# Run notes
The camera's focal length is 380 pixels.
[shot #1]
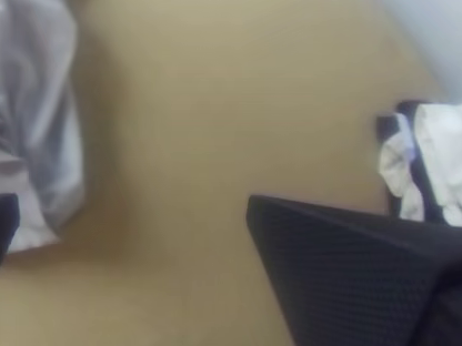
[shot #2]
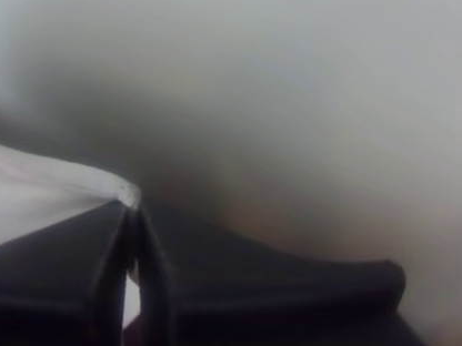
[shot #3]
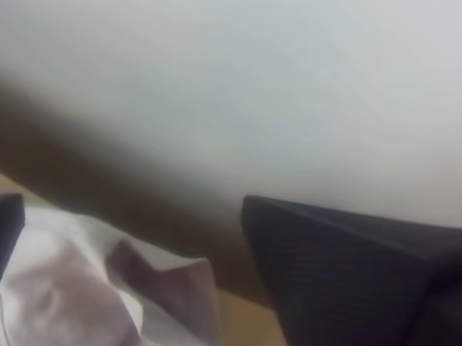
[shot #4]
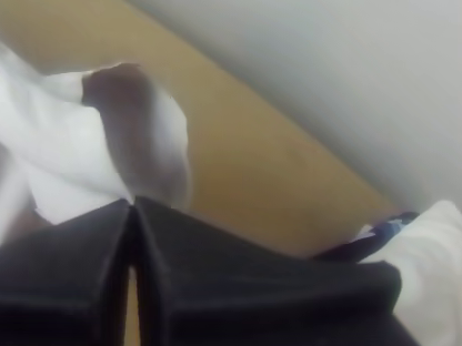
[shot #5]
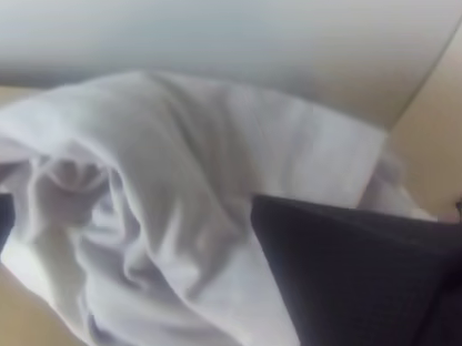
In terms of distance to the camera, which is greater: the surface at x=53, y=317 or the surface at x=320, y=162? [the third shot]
That would be the surface at x=320, y=162.

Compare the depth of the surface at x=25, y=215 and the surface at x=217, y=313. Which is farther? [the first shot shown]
The surface at x=217, y=313, it's more distant.

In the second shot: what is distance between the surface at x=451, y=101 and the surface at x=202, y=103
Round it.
Straight line: 24 centimetres.

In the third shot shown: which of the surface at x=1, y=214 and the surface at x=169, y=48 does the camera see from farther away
The surface at x=169, y=48, I'd say.

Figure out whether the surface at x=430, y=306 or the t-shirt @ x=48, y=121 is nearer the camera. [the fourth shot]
Should be the t-shirt @ x=48, y=121.

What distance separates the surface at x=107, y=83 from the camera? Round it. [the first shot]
32 centimetres or so.

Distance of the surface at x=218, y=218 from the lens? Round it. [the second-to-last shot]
33 centimetres or so.

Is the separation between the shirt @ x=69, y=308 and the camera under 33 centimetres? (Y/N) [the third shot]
Y

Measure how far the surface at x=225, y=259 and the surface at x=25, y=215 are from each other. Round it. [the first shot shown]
Close to 18 centimetres.

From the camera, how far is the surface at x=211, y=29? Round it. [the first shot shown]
It's 37 centimetres away.

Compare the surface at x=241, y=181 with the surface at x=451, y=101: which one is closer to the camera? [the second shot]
Looks like the surface at x=451, y=101.

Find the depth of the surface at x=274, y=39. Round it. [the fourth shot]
It's 48 centimetres away.

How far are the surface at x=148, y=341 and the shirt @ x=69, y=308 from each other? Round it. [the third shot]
Estimated: 5 centimetres.

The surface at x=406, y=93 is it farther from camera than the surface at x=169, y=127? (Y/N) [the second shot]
N

